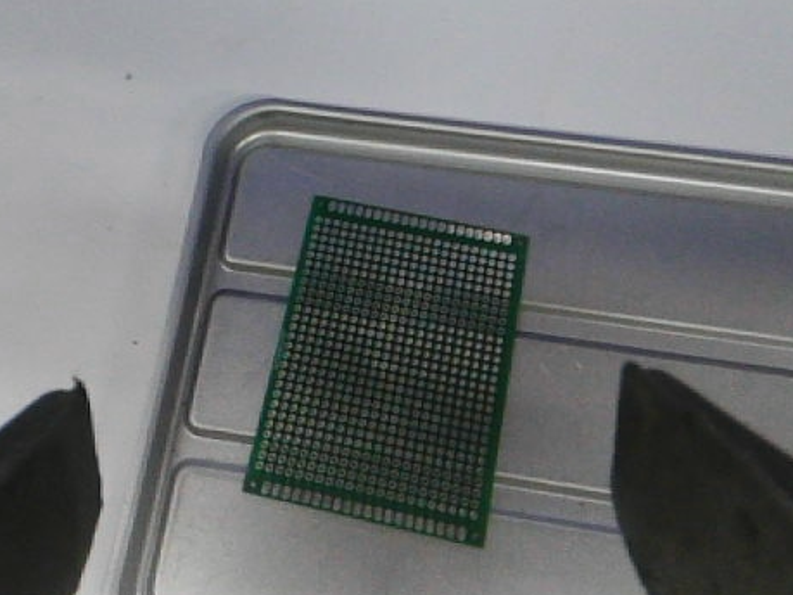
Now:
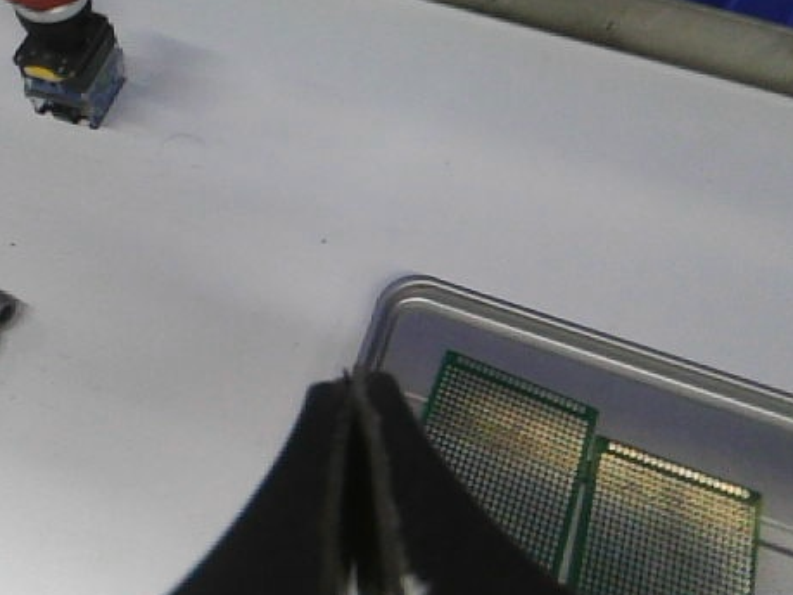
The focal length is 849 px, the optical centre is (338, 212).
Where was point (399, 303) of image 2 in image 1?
[241, 144]
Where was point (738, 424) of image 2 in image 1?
[722, 215]
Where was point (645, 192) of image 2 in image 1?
out of view
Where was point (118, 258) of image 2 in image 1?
out of view
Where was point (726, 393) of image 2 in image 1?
[702, 176]
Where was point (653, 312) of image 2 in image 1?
[594, 82]
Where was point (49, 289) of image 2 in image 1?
out of view
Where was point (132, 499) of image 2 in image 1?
out of view
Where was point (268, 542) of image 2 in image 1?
on the gripper
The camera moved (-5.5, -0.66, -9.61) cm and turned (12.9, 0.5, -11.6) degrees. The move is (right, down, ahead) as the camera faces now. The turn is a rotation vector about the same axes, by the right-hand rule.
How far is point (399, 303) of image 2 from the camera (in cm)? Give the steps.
In image 1: (241, 144)
Lens distortion: small
With the camera's turn undone = (241, 144) rotated by (-12.9, -0.5, 11.6) degrees = (229, 316)
Shift in x = 229 − 399 = -170 px
Pixels from centre = 229 − 338 = -109 px
Depth = (focal length × move right − pixels from centre × move ahead) / shift = (849 × (-5.5) − (-109) × (-9.61)) / (-170) = (-4669.5 − 1047.49) / (-170) = -5716.99 / (-170) = 33.6 cm
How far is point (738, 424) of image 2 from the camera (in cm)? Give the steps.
In image 1: (722, 215)
Lens distortion: small
With the camera's turn undone = (722, 215) rotated by (-12.9, -0.5, 11.6) degrees = (699, 488)
Shift in y = 488 − 424 = 64 px
Pixels from centre = 488 − 212 = 276 px
Depth = (focal length × move down − pixels from centre × move ahead) / shift = (849 × (-0.66) − 276 × (-9.61)) / 64 = (-560.34 − (-2652.36)) / 64 = 2092.02 / 64 = 32.7 cm
